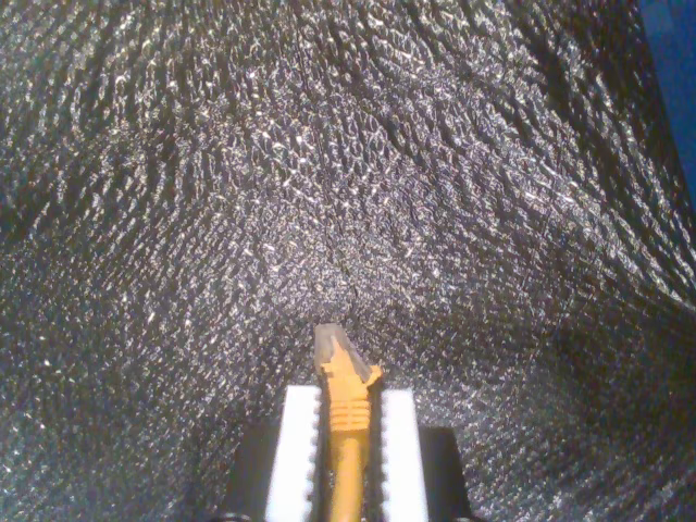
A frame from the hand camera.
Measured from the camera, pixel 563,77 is 41.0 cm away.
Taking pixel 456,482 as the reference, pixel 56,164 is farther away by 19.7 cm.
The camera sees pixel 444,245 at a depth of 38.6 cm.
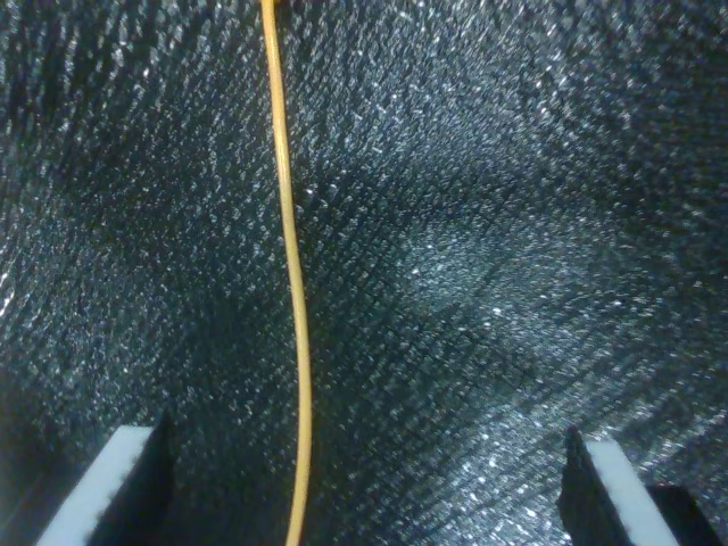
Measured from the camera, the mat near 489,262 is 34.9 cm away.
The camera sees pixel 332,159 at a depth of 35.5 cm.
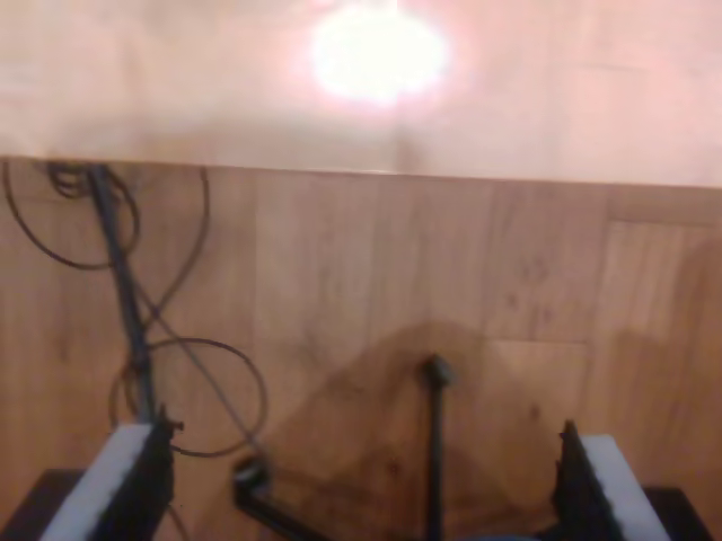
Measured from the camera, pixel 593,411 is 36.8 cm away.
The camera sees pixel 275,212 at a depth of 33.2 cm.
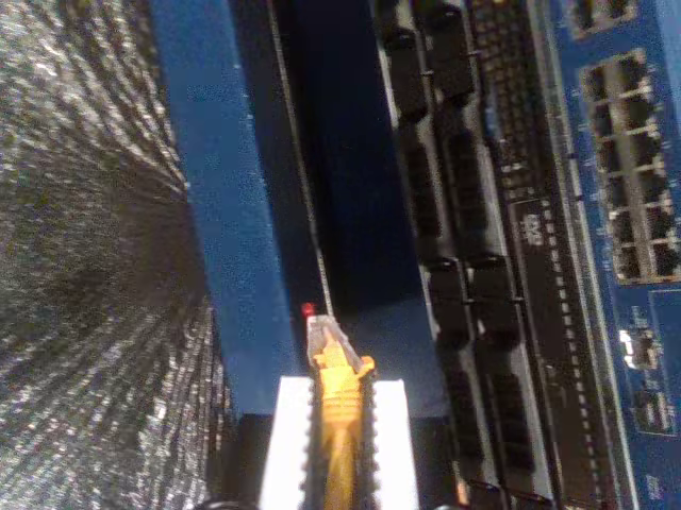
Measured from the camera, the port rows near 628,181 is 25.0 cm away.
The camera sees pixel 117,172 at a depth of 34.3 cm.
